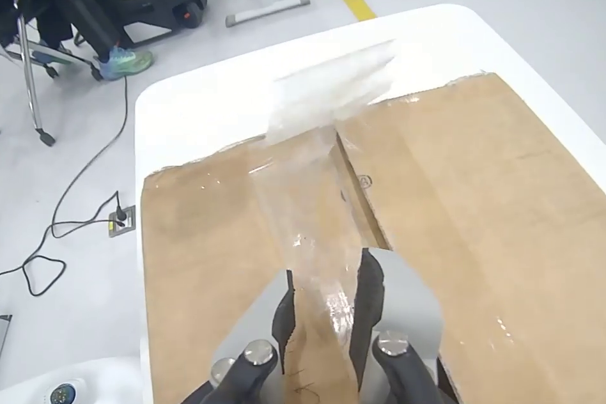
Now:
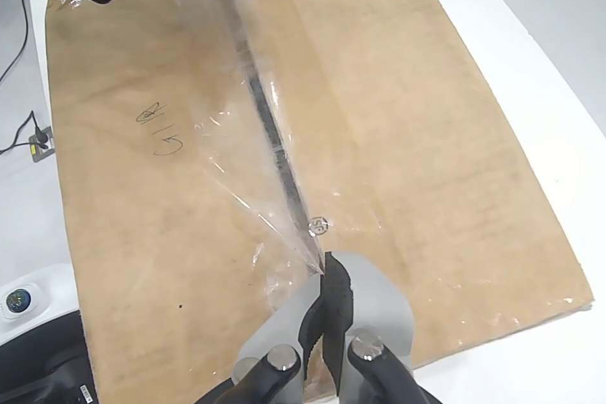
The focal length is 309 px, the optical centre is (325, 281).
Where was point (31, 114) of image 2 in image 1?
[115, 193]
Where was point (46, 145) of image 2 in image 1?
[123, 223]
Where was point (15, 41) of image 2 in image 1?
[113, 126]
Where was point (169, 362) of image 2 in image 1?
out of view
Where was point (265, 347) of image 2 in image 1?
moved
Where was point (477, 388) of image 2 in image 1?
out of view
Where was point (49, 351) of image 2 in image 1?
out of view
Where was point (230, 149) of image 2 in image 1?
out of view
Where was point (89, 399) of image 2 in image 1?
out of view
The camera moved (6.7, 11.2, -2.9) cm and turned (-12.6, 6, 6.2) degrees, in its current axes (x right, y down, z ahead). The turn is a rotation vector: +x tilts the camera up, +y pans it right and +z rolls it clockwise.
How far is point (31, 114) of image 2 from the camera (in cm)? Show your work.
In image 1: (115, 193)
Lens distortion: too large to triangulate
Depth by eye ≈ 105.9 cm
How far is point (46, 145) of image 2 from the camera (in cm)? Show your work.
In image 1: (123, 223)
Lens distortion: too large to triangulate
Depth by eye ≈ 103.1 cm
